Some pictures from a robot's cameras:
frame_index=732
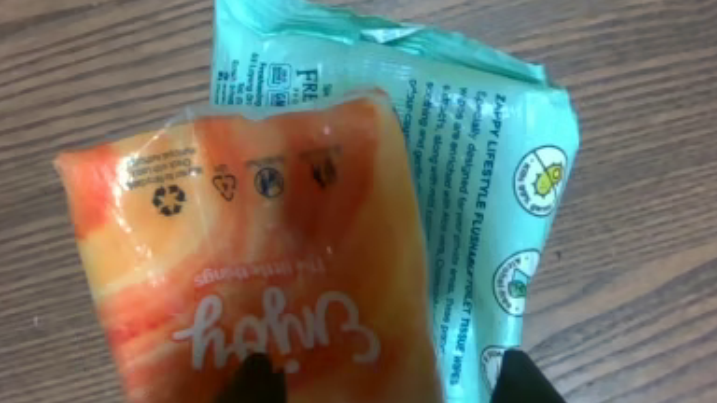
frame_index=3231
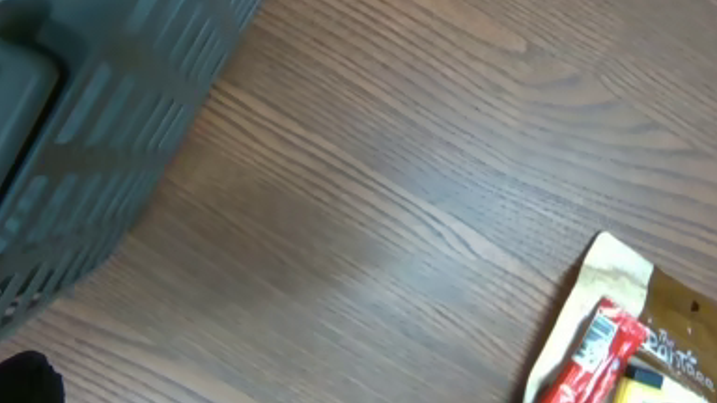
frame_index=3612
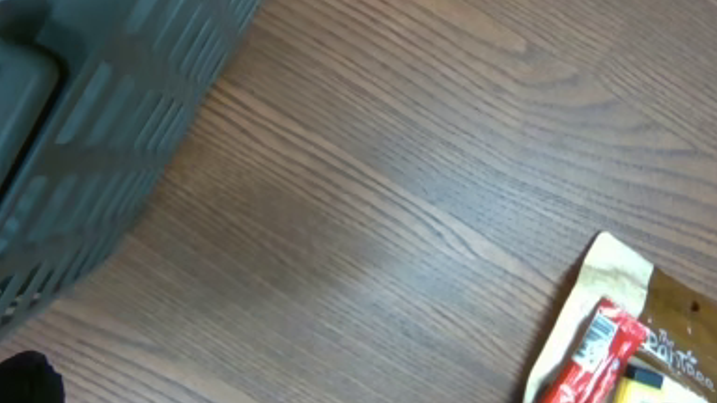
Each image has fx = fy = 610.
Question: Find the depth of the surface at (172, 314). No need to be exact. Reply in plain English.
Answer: Depth: 384 millimeters.

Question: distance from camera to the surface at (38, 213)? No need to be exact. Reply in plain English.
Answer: Around 190 millimeters.

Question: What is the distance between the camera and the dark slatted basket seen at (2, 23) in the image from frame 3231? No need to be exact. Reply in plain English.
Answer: Roughly 130 millimeters.

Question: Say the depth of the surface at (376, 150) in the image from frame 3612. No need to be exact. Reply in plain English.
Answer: I'd estimate 386 millimeters.

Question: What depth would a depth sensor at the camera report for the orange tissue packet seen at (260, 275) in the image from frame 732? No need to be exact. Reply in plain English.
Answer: Depth: 93 millimeters.

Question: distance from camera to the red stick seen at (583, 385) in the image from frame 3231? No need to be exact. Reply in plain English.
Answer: About 367 millimeters from the camera.

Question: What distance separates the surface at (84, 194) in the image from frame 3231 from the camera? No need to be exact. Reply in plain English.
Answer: 231 millimeters.

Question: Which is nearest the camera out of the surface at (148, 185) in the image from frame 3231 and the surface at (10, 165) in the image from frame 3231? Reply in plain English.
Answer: Going with the surface at (10, 165) in the image from frame 3231.

